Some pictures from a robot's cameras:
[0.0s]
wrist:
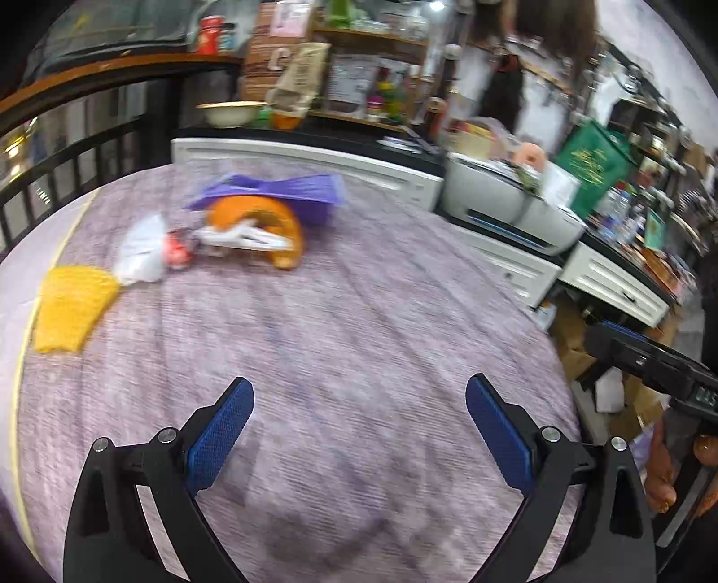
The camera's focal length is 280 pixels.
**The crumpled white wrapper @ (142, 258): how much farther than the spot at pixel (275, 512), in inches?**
3.2 inches

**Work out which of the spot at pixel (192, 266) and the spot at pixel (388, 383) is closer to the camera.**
the spot at pixel (388, 383)

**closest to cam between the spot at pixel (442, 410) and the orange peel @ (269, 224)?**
the spot at pixel (442, 410)

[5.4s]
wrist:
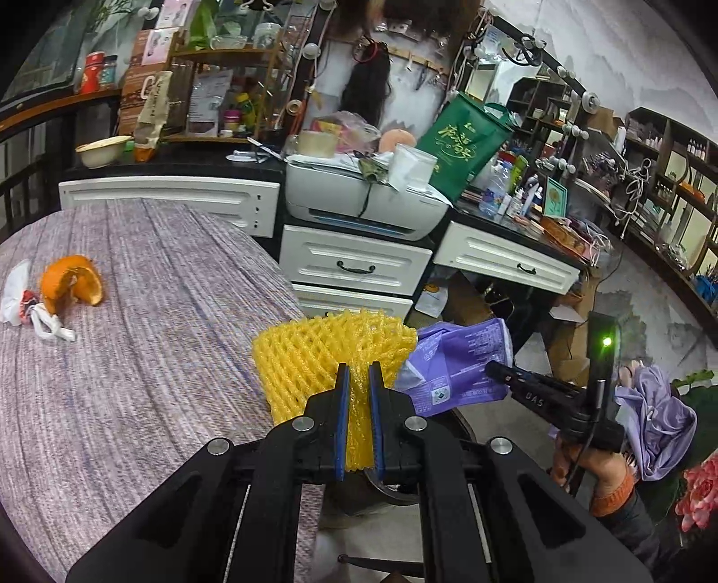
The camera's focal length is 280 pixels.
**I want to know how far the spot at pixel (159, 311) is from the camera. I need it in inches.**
9.0 inches

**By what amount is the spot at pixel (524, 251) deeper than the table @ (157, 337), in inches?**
24.3 inches

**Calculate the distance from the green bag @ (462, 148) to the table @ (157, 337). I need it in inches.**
31.9 inches

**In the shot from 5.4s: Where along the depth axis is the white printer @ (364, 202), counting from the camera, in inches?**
24.0 inches

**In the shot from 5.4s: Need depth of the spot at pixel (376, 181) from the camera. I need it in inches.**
22.1 inches

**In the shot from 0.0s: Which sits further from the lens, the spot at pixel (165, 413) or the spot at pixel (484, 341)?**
the spot at pixel (484, 341)

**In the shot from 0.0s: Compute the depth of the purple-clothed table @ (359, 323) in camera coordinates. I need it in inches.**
8.2 inches

